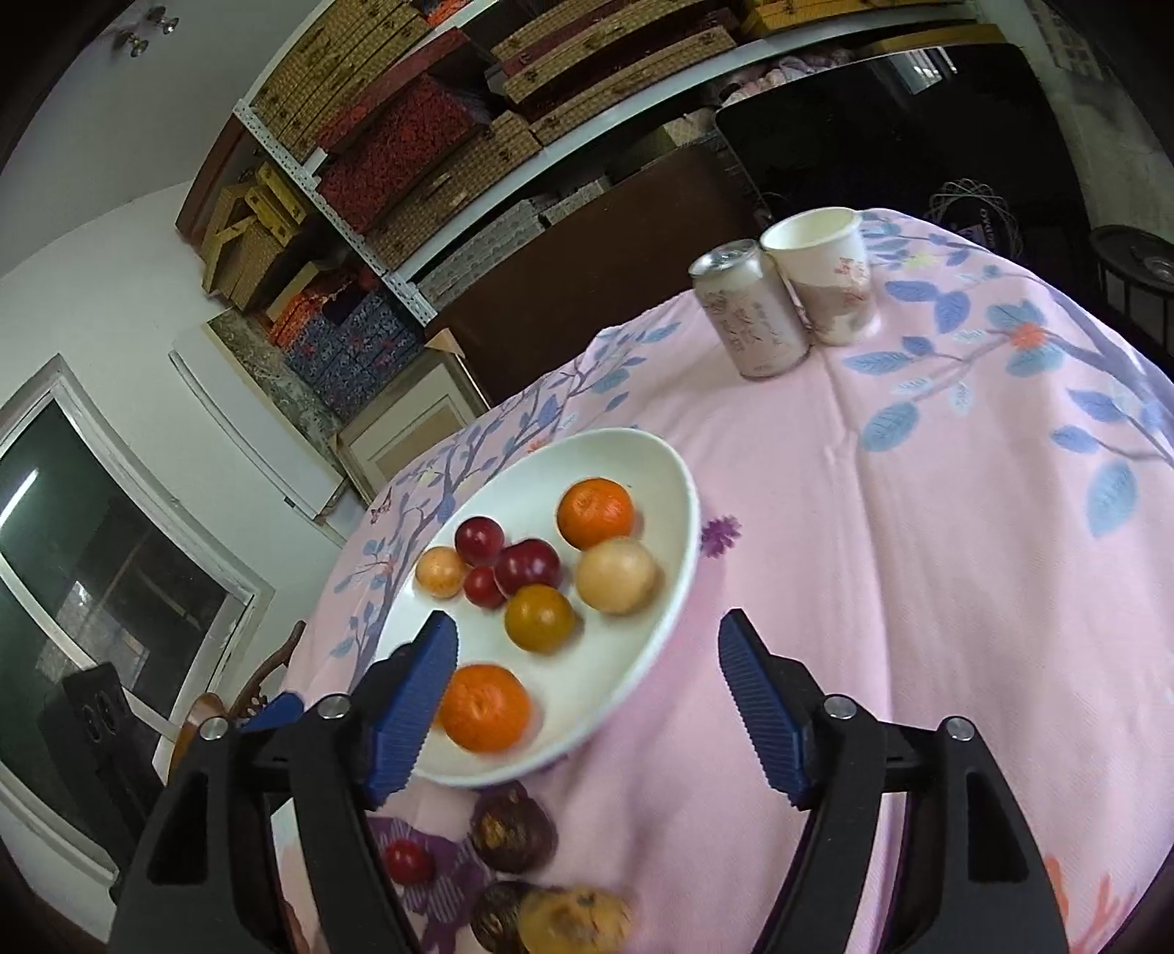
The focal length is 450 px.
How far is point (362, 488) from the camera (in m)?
1.431
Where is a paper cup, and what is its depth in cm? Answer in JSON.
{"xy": [817, 249], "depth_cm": 21.9}
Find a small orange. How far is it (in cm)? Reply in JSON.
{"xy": [596, 511], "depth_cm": 25.2}
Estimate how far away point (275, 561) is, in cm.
118.0
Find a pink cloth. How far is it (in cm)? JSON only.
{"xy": [939, 514], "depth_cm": 15.3}
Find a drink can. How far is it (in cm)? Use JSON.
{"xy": [743, 296], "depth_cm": 26.2}
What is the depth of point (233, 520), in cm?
109.0
